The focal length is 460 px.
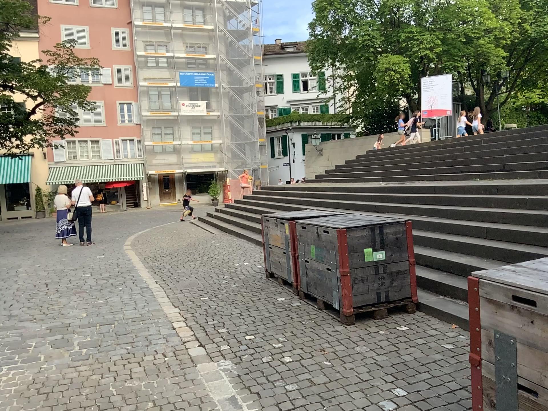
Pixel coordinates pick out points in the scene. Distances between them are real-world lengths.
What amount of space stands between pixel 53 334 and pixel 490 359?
403cm

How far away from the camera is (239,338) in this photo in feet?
13.8

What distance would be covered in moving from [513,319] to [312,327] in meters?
2.55

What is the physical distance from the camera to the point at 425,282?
4.97 meters

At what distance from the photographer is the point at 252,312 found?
4953 mm

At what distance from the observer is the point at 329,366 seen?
3459 millimetres

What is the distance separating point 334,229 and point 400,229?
26.2 inches

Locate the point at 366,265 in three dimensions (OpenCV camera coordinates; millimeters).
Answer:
(937, 579, 4422)

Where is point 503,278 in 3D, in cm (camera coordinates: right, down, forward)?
(108, 33, 210)

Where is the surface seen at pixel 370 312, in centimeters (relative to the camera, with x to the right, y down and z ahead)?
(100, 106, 452)

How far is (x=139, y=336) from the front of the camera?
175 inches

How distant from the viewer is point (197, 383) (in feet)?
11.0

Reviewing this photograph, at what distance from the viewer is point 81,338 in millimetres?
4410

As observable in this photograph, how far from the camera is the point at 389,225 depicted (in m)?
4.50

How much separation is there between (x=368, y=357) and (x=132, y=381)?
180 cm

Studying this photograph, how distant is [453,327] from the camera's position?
4.03 m
